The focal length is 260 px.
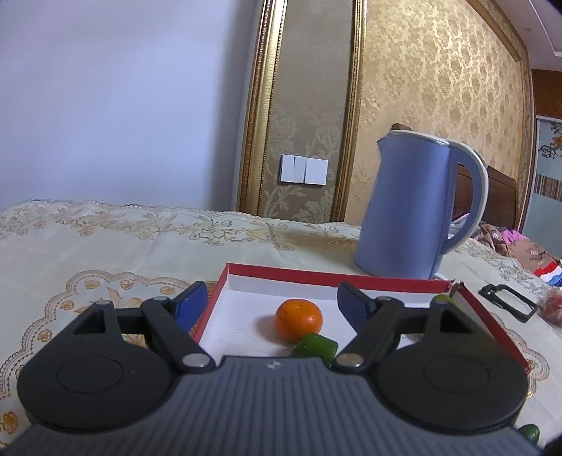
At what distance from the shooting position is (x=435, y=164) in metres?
0.320

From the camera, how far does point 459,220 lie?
1.127 metres

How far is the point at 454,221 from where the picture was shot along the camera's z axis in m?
1.131

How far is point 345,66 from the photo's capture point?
819 millimetres

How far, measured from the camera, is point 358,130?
0.966 m

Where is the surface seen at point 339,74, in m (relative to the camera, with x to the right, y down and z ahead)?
(0.237, -0.533, 0.823)

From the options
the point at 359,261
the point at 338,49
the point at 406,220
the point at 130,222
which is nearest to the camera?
the point at 406,220

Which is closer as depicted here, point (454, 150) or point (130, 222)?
point (454, 150)

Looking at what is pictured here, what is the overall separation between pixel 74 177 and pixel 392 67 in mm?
1354

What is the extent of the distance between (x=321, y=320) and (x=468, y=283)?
0.346m

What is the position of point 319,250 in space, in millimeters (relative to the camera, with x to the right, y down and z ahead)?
(81, 52, 461)

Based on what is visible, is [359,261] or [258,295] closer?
[258,295]

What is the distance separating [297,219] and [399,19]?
110.9 centimetres

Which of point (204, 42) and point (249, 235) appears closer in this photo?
point (249, 235)

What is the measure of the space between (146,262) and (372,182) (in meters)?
0.969

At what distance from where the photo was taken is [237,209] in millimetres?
846

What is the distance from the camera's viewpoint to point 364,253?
1.333 ft

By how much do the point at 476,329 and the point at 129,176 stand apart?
92.8cm

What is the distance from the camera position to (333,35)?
0.770m

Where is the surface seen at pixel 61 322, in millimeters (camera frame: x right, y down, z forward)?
(-212, 101, 182)

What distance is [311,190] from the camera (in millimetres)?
912

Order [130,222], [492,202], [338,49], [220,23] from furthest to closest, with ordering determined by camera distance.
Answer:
[492,202] > [338,49] > [220,23] > [130,222]

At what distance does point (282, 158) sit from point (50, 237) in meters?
0.699
